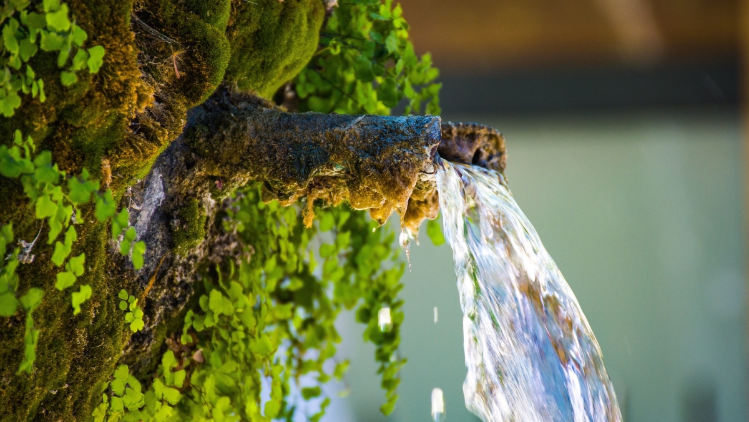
the stone spout seen at [285, 177] size along longest axis (cm): 30.0
the stone spout seen at [285, 177] z-depth (cm): 66.3
